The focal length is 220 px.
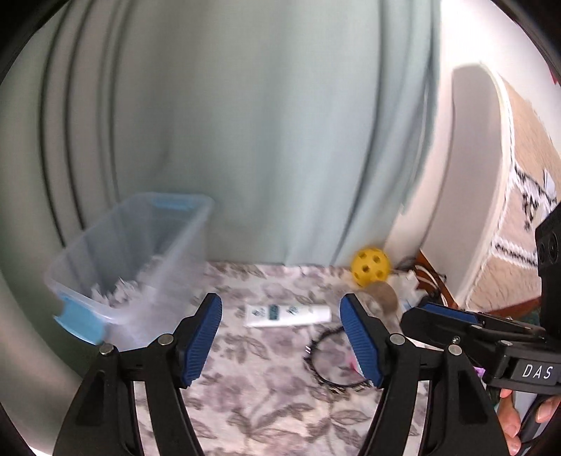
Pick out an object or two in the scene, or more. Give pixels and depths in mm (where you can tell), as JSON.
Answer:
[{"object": "yellow perforated ball", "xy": [371, 267], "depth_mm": 411}, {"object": "black toothed headband", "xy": [328, 365], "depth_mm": 289}, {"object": "pale green curtain", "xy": [263, 140], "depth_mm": 325}, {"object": "blurred glass jar", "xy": [382, 298]}, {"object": "floral tablecloth", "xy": [252, 396], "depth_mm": 236}, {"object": "white tube", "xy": [288, 315], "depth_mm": 352}]

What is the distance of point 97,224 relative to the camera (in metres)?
0.283

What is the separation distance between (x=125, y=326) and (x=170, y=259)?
0.099m

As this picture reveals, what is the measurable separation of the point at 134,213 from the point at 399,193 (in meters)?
0.561

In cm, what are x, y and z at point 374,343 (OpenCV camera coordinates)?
(3.3, 3.6, 6.4)

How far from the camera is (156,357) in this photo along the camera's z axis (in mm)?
63

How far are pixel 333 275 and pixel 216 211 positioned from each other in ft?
0.950

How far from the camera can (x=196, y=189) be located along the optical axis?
39.0 centimetres

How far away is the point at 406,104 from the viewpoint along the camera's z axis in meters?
0.262

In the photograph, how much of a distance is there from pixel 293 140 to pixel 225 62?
17.7 centimetres

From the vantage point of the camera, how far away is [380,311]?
306 mm

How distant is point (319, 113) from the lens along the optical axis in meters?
0.289

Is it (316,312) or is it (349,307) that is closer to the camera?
(349,307)

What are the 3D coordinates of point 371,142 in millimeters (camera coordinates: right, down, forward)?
(154, -165, 314)

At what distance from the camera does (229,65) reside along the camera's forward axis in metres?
0.248

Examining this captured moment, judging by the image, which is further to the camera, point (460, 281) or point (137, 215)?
point (137, 215)

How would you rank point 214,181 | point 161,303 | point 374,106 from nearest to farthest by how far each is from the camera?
point 161,303 → point 374,106 → point 214,181

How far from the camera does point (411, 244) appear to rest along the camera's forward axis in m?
0.482
